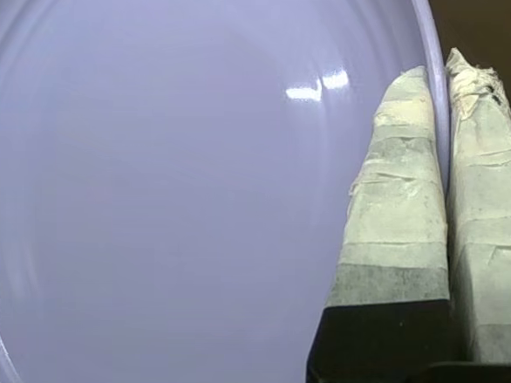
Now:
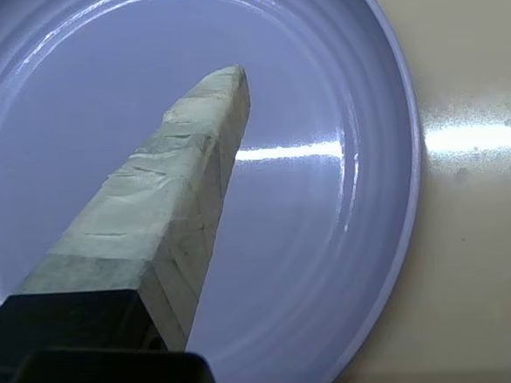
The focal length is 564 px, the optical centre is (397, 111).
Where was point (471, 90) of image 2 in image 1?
out of view
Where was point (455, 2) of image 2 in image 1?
out of view
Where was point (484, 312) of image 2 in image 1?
out of view
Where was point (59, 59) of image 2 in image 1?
out of view
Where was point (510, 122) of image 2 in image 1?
out of view
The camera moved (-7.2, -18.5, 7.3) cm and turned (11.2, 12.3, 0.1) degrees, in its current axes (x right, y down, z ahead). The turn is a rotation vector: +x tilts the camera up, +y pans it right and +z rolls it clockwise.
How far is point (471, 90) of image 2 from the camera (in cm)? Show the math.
In image 1: out of view, so can't triangulate
Depth ≈ 20.3 cm
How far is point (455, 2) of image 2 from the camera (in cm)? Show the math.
In image 1: out of view, so can't triangulate
Depth ≈ 21.1 cm
